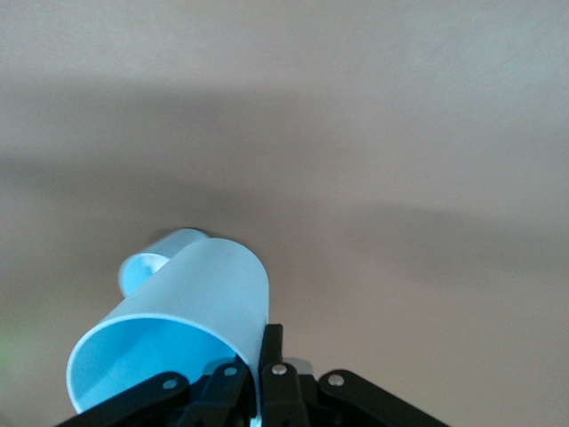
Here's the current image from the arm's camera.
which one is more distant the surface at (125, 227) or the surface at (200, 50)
surface at (125, 227)
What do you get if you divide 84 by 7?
Dividing 84 by 7 gives 12.
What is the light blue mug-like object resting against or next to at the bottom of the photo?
It is next to the black gripper, with one of the jaws reaching to its rim.
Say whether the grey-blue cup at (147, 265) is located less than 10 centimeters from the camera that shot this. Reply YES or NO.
NO.
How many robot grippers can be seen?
Just one
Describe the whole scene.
A light blue, hollow, cup-like object with a smaller rounded loop or tube on its side lies on a plain greyish-beige surface. Black gripper parts with visible screws reach in from the bottom edge. Soft shadows stretch across the otherwise empty surface.
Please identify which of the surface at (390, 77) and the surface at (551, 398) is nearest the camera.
surface at (390, 77)
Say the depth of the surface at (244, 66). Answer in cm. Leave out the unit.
31.4
